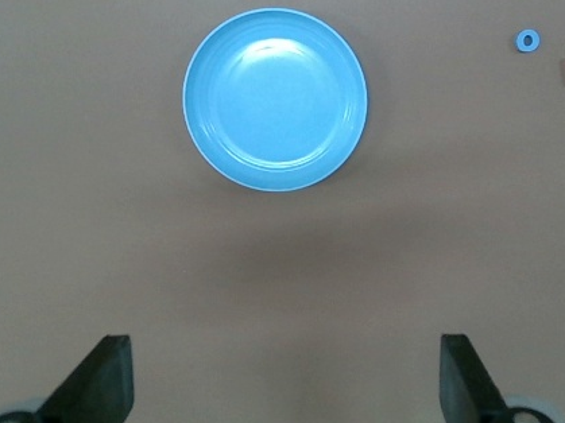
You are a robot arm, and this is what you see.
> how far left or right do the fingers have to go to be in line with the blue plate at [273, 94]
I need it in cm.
Left by 4.3 cm
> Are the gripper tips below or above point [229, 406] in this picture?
Above
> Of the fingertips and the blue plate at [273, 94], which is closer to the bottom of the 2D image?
The fingertips
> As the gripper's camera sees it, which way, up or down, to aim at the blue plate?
Up
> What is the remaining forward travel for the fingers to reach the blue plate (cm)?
About 42.0 cm
